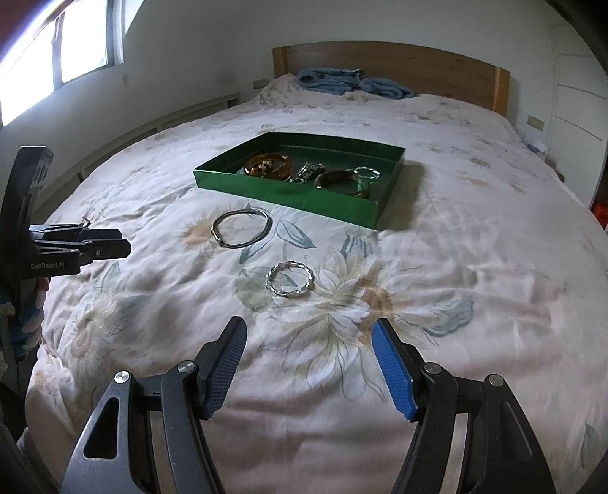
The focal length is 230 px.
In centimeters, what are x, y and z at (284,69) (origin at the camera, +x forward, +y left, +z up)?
(145.9, 21.0, 156.1)

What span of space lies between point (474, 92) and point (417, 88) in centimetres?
43.5

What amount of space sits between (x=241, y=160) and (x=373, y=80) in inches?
49.21

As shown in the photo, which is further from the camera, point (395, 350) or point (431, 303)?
point (431, 303)

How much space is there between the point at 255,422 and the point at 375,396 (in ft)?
0.25

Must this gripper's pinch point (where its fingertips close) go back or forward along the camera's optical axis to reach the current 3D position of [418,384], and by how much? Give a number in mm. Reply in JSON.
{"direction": "back", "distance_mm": 61}

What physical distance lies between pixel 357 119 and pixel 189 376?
0.84m

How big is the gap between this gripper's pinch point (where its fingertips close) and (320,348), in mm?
34

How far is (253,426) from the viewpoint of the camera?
11.4 cm

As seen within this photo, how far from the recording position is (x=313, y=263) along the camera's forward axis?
21.1 centimetres

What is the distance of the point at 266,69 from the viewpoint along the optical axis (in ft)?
5.09

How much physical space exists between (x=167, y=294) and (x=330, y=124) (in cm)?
63.2

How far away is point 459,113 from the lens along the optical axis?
905 millimetres

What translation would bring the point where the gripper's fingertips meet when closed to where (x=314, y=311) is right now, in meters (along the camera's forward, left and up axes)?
(0.045, -0.003, -0.003)

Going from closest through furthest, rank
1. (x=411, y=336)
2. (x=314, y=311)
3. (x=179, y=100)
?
(x=411, y=336) → (x=314, y=311) → (x=179, y=100)

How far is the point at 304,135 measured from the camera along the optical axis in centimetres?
43.4

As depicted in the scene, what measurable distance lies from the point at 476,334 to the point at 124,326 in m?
0.30

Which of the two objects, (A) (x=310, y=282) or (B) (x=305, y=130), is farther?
(B) (x=305, y=130)

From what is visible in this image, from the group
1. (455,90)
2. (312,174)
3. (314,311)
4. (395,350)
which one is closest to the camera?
(395,350)

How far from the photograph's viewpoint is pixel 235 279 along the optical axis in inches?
7.98

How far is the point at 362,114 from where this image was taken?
2.564ft

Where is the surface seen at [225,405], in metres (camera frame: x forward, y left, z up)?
(0.123, 0.054, -0.095)

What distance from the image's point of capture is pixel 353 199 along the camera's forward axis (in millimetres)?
236

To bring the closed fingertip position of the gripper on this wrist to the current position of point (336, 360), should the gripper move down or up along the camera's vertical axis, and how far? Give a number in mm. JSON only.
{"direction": "down", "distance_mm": 31}

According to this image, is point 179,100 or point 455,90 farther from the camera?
point 179,100

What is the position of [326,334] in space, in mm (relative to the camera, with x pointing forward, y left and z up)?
(159, -12, -53)

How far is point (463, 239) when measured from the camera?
219 millimetres
